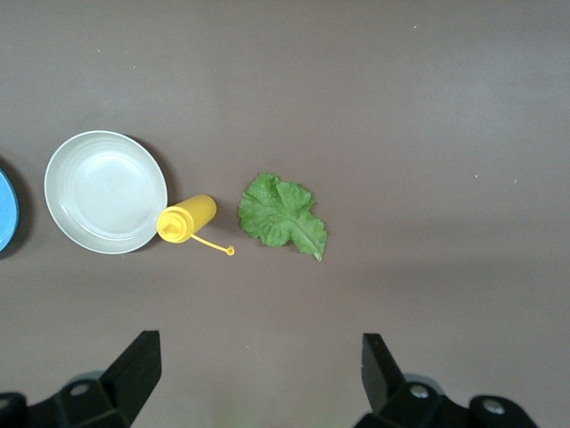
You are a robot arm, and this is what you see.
distance, fingertips to the lettuce leaf (centimeters) = 40.3
